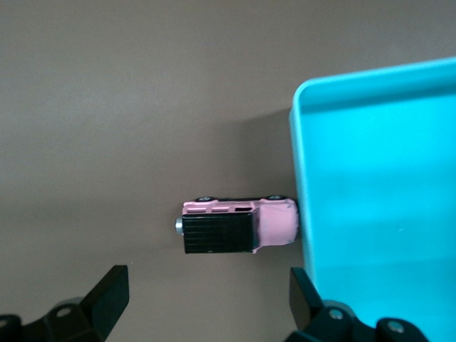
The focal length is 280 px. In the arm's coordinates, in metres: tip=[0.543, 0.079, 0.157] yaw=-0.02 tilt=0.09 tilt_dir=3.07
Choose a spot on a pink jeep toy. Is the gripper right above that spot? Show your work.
Pink jeep toy: pixel (212, 224)
Spot straight below the gripper: (227, 221)
Gap right in the picture ≈ -0.014 m
Gap up in the picture ≈ -0.003 m
Picture right, in the arm's axes = (cos(yaw), sin(yaw)) = (cos(-0.02), sin(-0.02)) = (1.000, -0.020)
Picture up, in the arm's axes = (-sin(yaw), cos(yaw)) = (0.020, 1.000)
Move = gap right × picture right + gap up × picture up = -0.014 × (1.000, -0.020) + (-0.003) × (0.020, 1.000) = (-0.014, -0.003) m
Target = tip + move = (0.543, 0.079) + (-0.014, -0.003) = (0.529, 0.076) m
Distance to move = √((-0.014)² + (-0.003)²) = 0.014 m
Lined up (within 0.02 m)? 0.014 < 0.02, so yes
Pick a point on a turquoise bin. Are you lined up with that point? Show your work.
Turquoise bin: pixel (374, 131)
Spot straight below the gripper: (227, 221)
Gap right in the picture ≈ 0.159 m
Gap up in the picture ≈ 0.087 m
Picture right, in the arm's axes = (cos(yaw), sin(yaw)) = (cos(-0.02), sin(-0.02)) = (1.000, -0.020)
Picture up, in the arm's axes = (-sin(yaw), cos(yaw)) = (0.020, 1.000)
Move = gap right × picture right + gap up × picture up = 0.159 × (1.000, -0.020) + 0.087 × (0.020, 1.000) = (0.161, 0.084) m
Target = tip + move = (0.543, 0.079) + (0.161, 0.084) = (0.704, 0.163) m
Distance to move = √(0.161² + 0.084²) = 0.182 m
Lined up (within 0.02 m)? 0.182 ≥ 0.02, so no
